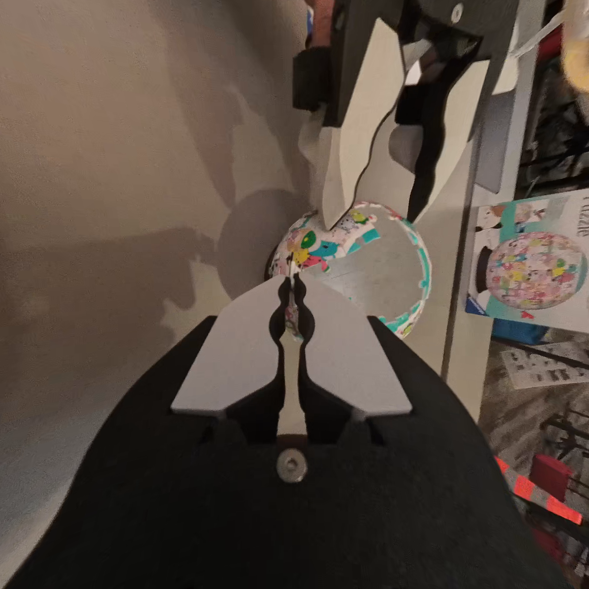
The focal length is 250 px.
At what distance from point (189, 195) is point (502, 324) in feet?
7.73

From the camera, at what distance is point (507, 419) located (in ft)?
8.08

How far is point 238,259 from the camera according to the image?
233 millimetres

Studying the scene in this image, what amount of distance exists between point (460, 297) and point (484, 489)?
0.47 metres

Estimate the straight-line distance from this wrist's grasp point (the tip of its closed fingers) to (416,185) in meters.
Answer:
0.12

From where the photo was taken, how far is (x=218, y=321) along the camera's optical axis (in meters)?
0.09

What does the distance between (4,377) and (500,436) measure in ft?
11.29

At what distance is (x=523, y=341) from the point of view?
6.003 ft

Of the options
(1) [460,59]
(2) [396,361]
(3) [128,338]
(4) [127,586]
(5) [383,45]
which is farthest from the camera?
(3) [128,338]

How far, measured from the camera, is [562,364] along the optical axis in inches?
66.06

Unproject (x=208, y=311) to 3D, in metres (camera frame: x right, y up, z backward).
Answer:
(-0.078, -0.015, -0.225)

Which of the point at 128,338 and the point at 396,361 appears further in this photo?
the point at 128,338

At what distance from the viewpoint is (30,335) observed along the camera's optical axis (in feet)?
0.55

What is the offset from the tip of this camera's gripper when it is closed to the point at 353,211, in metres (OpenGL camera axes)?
(0.039, 0.044, -0.018)

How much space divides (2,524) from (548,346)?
2580mm

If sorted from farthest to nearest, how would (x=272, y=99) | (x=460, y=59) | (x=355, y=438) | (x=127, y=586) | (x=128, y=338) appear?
(x=272, y=99) → (x=128, y=338) → (x=460, y=59) → (x=355, y=438) → (x=127, y=586)

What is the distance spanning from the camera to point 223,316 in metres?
0.10

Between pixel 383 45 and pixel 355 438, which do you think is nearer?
pixel 355 438

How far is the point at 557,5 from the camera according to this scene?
0.70 meters

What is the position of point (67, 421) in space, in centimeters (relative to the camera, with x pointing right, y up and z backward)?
(-16.7, -9.4, -18.2)

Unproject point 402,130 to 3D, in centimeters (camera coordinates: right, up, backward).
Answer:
(8.1, 12.3, -18.5)

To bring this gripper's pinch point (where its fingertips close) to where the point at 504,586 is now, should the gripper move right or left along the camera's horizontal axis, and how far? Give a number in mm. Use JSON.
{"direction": "right", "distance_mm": 31}

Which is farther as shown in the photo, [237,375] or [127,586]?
[237,375]

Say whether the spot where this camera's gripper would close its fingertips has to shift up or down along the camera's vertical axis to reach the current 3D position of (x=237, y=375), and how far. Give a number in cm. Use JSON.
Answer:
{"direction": "down", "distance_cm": 3.3}

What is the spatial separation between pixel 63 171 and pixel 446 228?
0.46 m

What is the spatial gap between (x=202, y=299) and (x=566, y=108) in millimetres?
3525

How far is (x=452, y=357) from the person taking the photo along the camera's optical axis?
0.46 m
